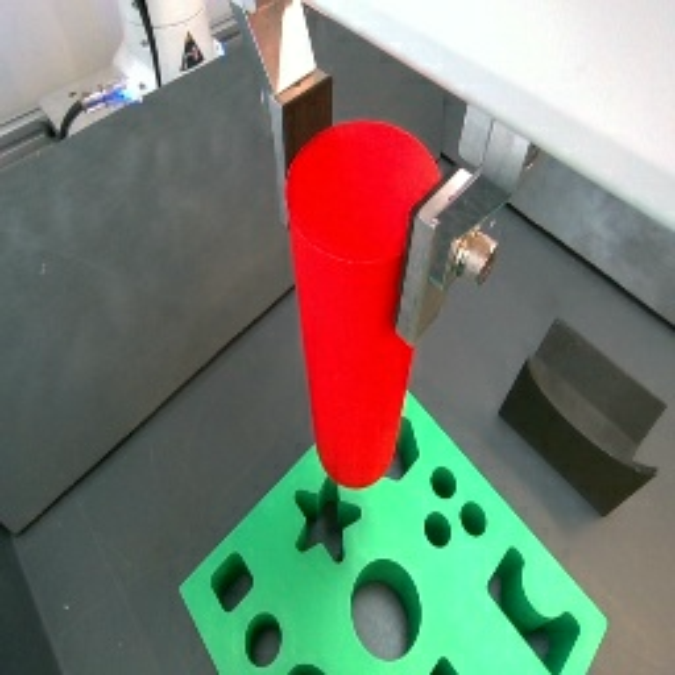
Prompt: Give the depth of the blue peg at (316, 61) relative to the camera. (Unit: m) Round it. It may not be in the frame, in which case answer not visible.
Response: not visible

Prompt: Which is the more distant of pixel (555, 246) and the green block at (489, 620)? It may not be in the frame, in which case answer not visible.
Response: pixel (555, 246)

